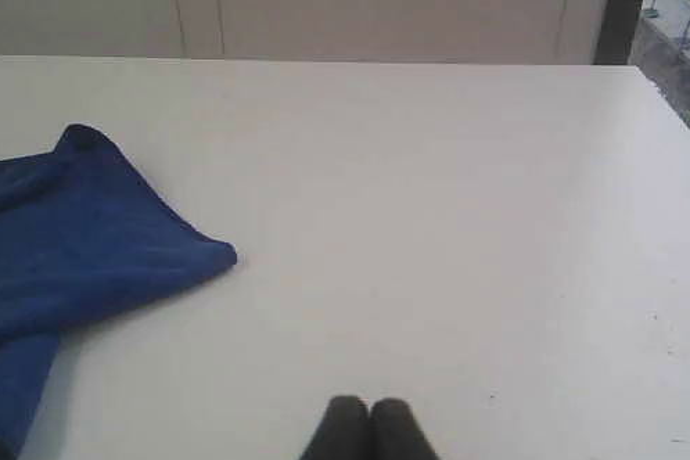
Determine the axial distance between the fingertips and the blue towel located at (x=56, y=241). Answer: about 11.3 in
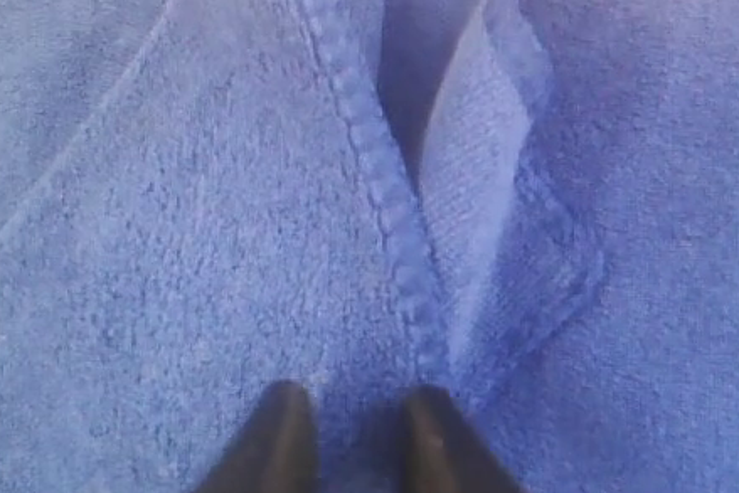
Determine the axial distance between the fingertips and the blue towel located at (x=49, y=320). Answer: about 2.1 in
